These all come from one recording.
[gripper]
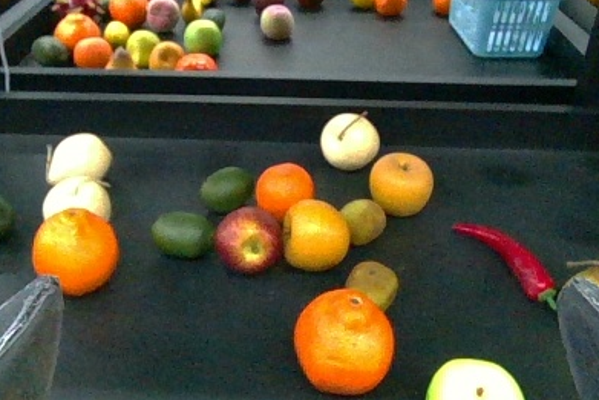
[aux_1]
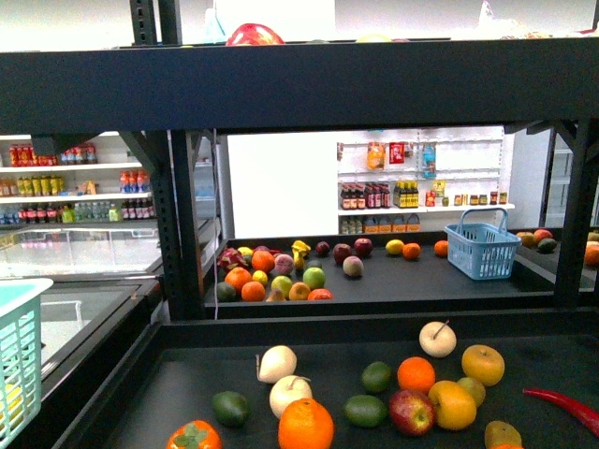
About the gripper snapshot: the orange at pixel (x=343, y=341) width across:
0.097 meters
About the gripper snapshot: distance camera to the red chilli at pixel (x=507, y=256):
0.747 meters
